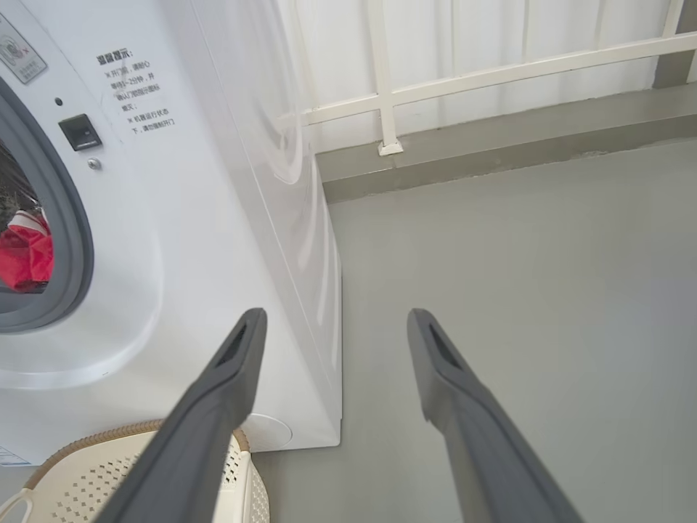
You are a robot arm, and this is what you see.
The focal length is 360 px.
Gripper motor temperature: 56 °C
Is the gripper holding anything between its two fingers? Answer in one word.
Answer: No
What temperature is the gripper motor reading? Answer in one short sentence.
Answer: The gripper motor is at 56 °C.
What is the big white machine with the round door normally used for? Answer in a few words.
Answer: Washing clothes
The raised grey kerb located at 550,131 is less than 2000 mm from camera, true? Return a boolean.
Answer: True
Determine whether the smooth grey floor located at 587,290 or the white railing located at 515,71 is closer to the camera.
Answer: The smooth grey floor
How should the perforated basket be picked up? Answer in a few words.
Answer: Grip it gently by the rim
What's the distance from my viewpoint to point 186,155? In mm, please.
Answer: Approximately 226 mm
